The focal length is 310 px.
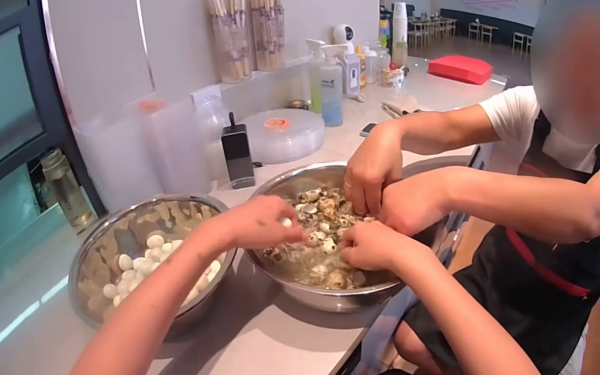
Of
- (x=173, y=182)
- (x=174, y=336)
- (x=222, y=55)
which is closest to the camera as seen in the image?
(x=174, y=336)

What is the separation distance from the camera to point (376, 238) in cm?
33.9

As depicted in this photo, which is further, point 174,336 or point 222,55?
point 222,55

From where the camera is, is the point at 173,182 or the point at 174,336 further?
the point at 173,182

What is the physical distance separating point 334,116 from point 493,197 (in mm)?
645

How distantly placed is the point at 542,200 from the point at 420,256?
0.605 feet

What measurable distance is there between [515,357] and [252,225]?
0.285 meters

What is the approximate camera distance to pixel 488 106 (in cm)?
57.8

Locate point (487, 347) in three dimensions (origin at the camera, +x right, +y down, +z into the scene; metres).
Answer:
(0.164, 0.138, 0.211)

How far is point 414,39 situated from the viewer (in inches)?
260.79

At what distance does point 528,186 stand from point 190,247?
0.392 meters

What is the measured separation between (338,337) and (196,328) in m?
0.190

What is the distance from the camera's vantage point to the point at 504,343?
207mm

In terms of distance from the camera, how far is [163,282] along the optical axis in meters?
0.250

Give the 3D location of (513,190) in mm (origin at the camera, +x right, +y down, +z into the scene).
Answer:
(261, -1, 320)

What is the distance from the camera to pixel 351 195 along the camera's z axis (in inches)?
19.12

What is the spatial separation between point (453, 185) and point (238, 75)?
0.596 m

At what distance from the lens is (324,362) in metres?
0.337

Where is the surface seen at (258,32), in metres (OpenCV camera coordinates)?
(-0.120, -0.432, 0.790)

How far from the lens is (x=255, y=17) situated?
0.767 m

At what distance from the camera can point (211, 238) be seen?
11.28 inches

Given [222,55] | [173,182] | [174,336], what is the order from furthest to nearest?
[222,55], [173,182], [174,336]
